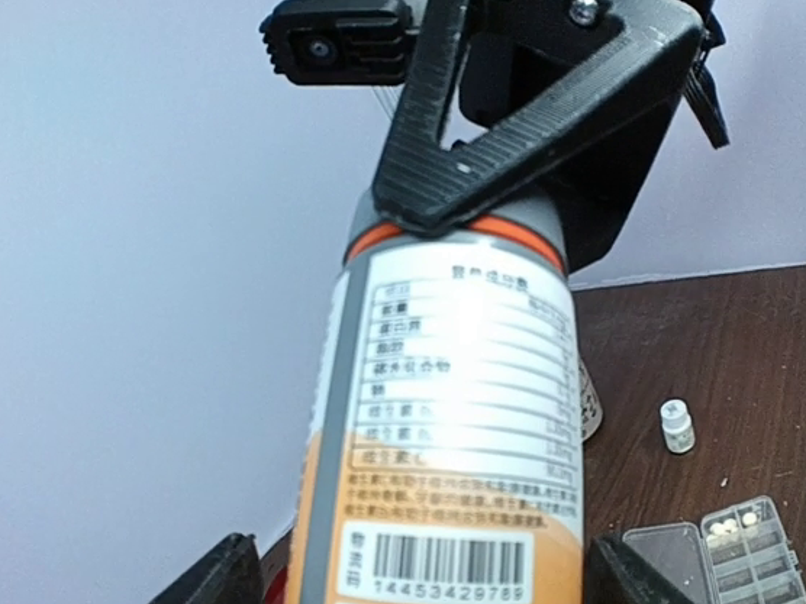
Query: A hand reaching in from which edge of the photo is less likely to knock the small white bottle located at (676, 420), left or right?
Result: Left
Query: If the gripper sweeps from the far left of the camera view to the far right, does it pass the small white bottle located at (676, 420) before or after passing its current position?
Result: After
